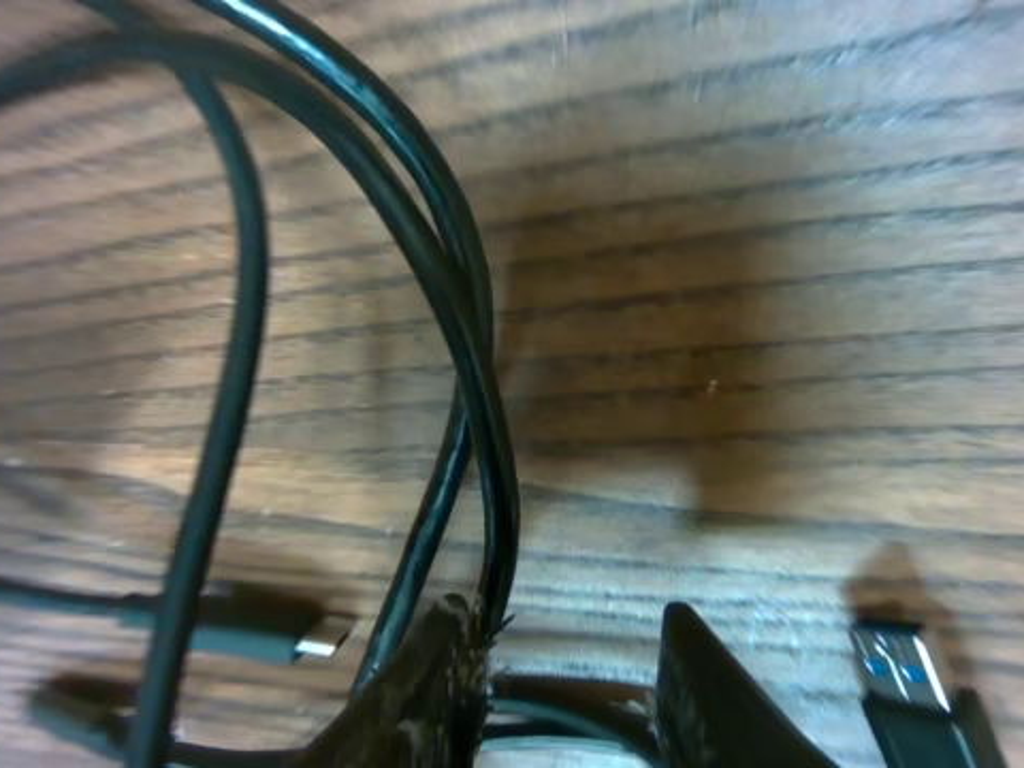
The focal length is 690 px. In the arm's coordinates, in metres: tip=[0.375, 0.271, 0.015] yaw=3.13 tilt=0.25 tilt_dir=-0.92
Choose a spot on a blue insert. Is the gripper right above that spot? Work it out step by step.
Blue insert: at (901, 666)
Where the gripper would land: (598, 558)
Gap right in the picture ≈ 0.046 m
Gap up in the picture ≈ -0.007 m
Picture right, in the arm's axes = (cos(yaw), sin(yaw)) = (cos(3.13), sin(3.13)) = (-1.000, 0.012)
Picture up, in the arm's axes = (-sin(yaw), cos(yaw)) = (-0.012, -1.000)
Move = gap right × picture right + gap up × picture up = 0.046 × (-1.000, 0.012) + (-0.007) × (-0.012, -1.000) = (-0.046, 0.008) m
Goal = tip + move = (0.375, 0.271) + (-0.046, 0.008) = (0.329, 0.279) m
Length of the move = √((-0.046)² + 0.008²) = 0.047 m
Lined up (within 0.02 m)? 0.047 ≥ 0.02, so no
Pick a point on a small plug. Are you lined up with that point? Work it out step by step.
Small plug: at (308, 636)
Where the gripper would land: (598, 558)
Gap right in the picture ≈ -0.055 m
Gap up in the picture ≈ -0.021 m
Picture right, in the arm's axes = (cos(yaw), sin(yaw)) = (cos(3.13), sin(3.13)) = (-1.000, 0.012)
Picture up, in the arm's axes = (-sin(yaw), cos(yaw)) = (-0.012, -1.000)
Move = gap right × picture right + gap up × picture up = -0.055 × (-1.000, 0.012) + (-0.021) × (-0.012, -1.000) = (0.055, 0.020) m
Goal = tip + move = (0.375, 0.271) + (0.055, 0.020) = (0.430, 0.291) m
Length of the move = √(0.055² + 0.020²) = 0.059 m
Lined up (within 0.02 m)? 0.059 ≥ 0.02, so no
